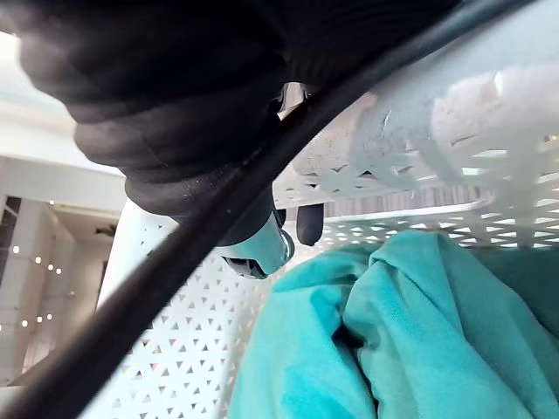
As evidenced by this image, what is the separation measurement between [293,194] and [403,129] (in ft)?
0.158

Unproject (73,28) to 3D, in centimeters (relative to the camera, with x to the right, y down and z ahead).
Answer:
(-2.7, -2.5, 3.4)

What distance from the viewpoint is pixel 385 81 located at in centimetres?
6.3

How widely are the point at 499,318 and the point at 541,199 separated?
0.045 metres

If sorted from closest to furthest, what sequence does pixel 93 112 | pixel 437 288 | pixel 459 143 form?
pixel 93 112 → pixel 459 143 → pixel 437 288

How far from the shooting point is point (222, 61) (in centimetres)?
4.3

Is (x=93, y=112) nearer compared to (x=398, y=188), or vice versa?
(x=93, y=112)

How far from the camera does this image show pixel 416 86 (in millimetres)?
60

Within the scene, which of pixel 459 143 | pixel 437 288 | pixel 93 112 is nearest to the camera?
pixel 93 112

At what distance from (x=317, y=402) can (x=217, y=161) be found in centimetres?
10.0

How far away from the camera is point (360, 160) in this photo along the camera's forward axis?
0.078m

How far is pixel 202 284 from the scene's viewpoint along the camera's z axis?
7.71 inches

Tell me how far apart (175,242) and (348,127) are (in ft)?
0.179

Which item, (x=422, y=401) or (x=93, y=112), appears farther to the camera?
(x=422, y=401)

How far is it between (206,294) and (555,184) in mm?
191

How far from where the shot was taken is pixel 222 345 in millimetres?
198

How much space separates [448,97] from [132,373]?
0.202 m

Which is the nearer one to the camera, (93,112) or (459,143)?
(93,112)

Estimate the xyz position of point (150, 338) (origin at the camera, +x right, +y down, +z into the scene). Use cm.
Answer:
(-7.9, 7.7, 16.8)

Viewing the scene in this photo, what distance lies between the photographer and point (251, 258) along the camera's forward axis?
8.4cm

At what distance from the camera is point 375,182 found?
0.281ft

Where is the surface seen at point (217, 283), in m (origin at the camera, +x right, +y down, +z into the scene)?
(-0.043, 0.050, 0.203)

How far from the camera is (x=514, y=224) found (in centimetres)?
10.6
